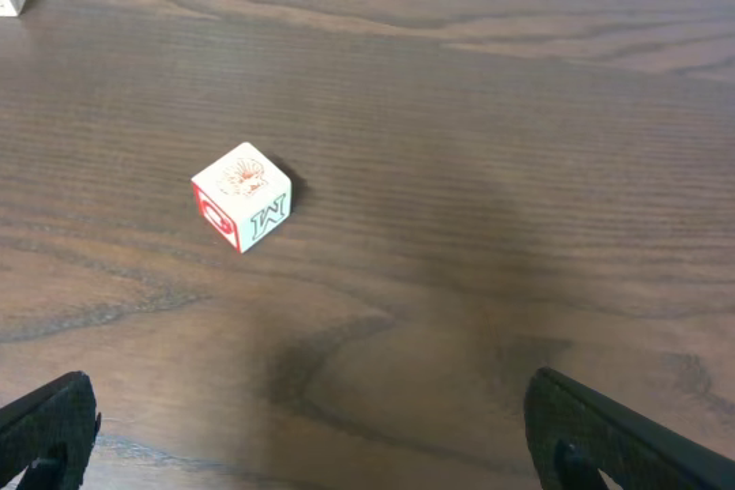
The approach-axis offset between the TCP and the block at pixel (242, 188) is 102 mm.
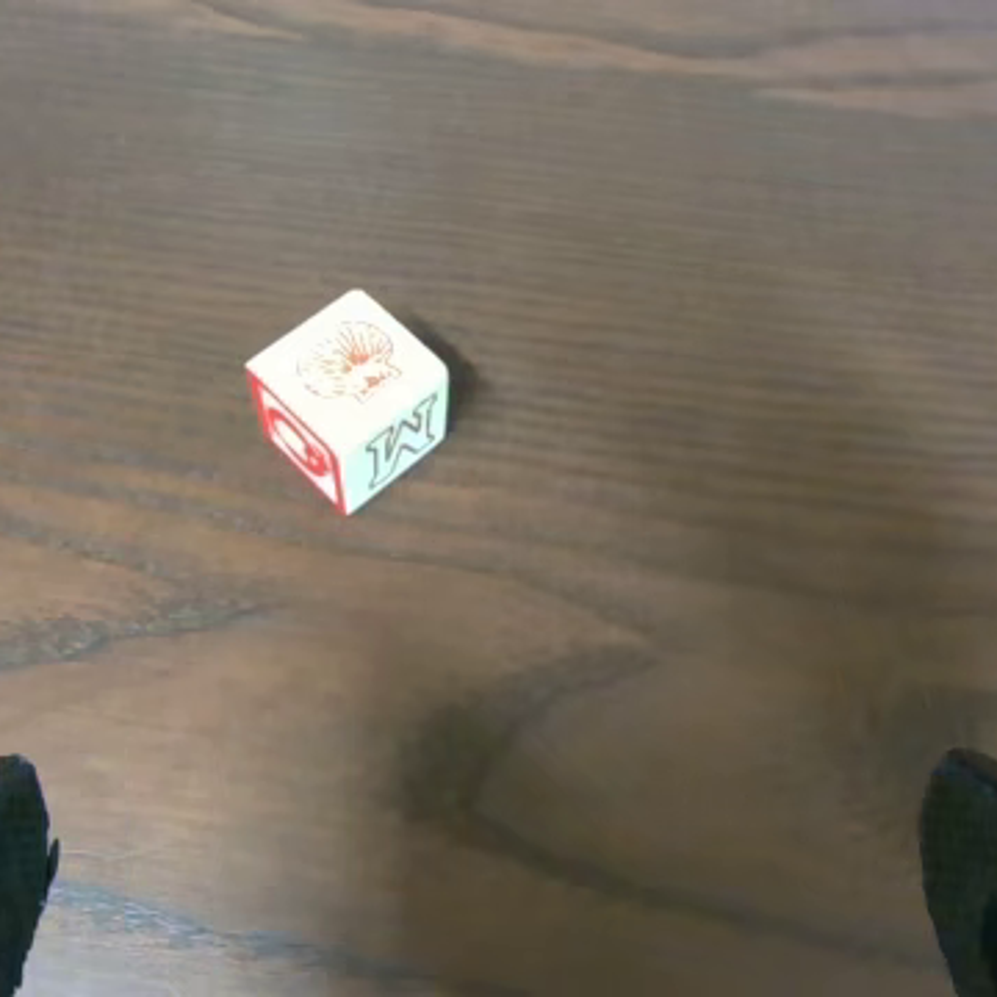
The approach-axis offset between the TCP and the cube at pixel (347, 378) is 103 mm.
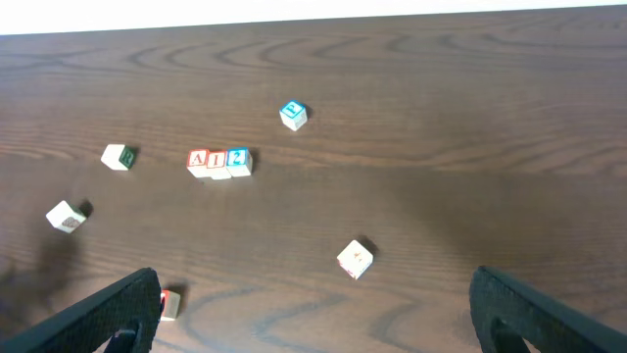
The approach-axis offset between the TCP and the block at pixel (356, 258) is 223 mm.
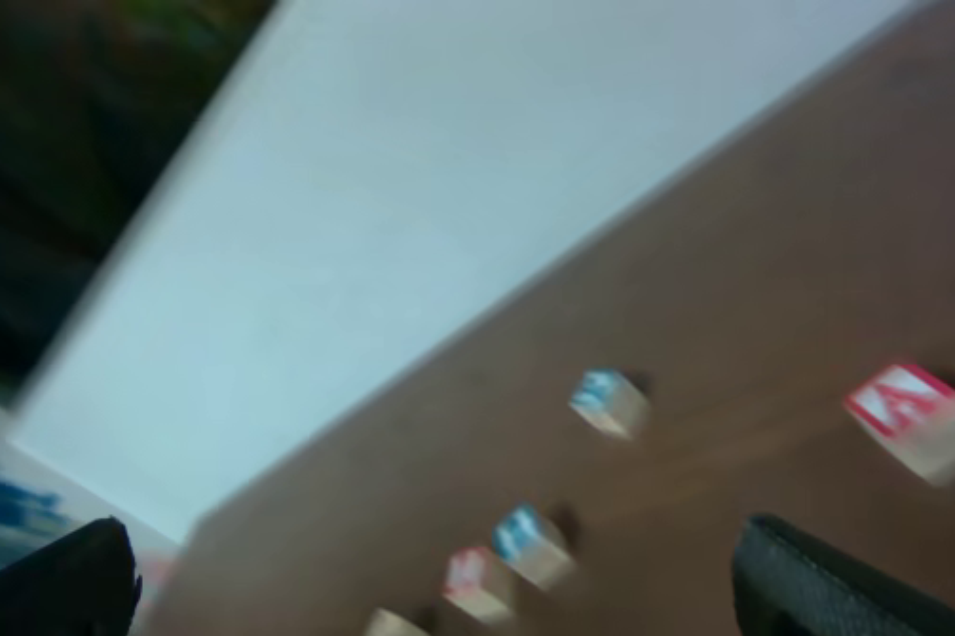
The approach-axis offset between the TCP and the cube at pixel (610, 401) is 273 mm.
